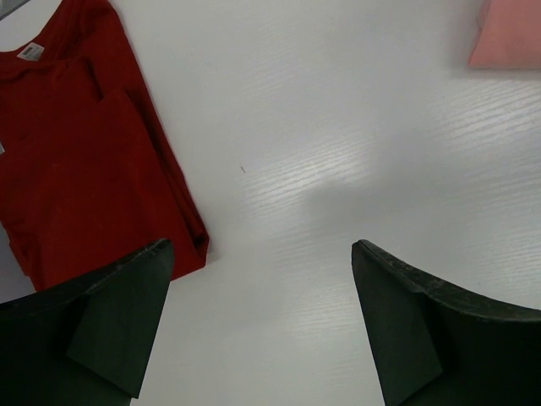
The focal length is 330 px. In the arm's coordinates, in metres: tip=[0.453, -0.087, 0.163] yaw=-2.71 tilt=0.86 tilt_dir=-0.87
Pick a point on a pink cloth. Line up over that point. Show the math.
Pink cloth: at (510, 37)
Where the gripper would land: (316, 215)
Gap right in the picture ≈ 0.130 m
Gap up in the picture ≈ 0.121 m
Picture right, in the arm's axes = (cos(yaw), sin(yaw)) = (cos(-2.71), sin(-2.71)) = (-0.908, -0.418)
Picture up, in the arm's axes = (-sin(yaw), cos(yaw)) = (0.418, -0.908)
Move = gap right * picture right + gap up * picture up = 0.130 * (-0.908, -0.418) + 0.121 * (0.418, -0.908) = (-0.067, -0.164) m
Goal = tip + move = (0.453, -0.087) + (-0.067, -0.164) = (0.386, -0.251) m
Distance to move = sqrt((-0.067)^2 + (-0.164)^2) = 0.177 m
Lined up before moving (within 0.02 m)? 0.177 >= 0.02, so no
